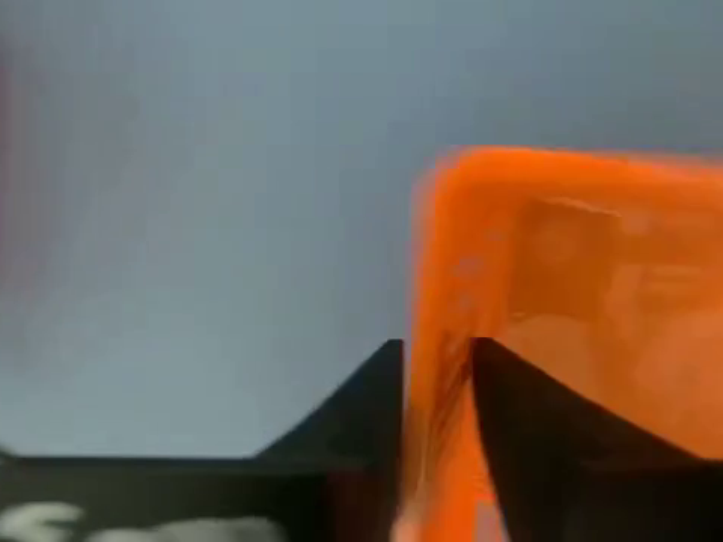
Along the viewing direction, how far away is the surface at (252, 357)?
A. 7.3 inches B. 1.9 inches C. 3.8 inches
A
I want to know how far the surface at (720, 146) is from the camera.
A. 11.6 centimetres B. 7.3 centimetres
A
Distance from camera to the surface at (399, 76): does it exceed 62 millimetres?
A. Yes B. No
A
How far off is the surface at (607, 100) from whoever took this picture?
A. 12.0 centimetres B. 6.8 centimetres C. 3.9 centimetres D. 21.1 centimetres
A
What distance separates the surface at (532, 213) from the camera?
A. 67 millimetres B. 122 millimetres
B
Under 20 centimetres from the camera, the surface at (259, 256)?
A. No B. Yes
B
